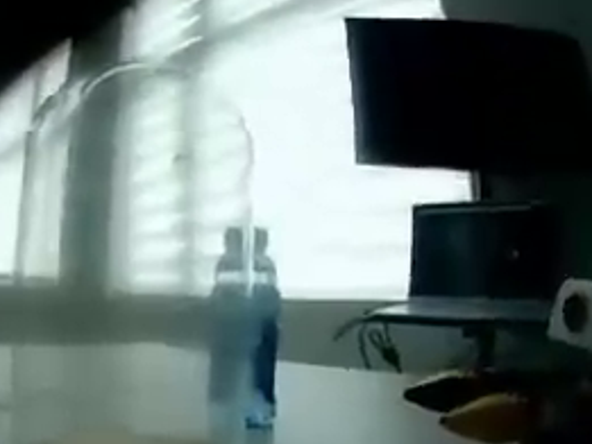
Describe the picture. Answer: A dim, blurry indoor view shows a pale tabletop with a bottle-like blue object, bright windows with blinds behind it, and dark screens on the right.
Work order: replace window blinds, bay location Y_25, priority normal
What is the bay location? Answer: The bay location is Y_25.
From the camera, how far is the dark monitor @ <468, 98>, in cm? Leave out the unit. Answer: 104.9
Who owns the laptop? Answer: Can't tell from the photo.
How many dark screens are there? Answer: There are two dark screens.
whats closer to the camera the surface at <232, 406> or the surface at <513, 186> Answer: surface at <232, 406>
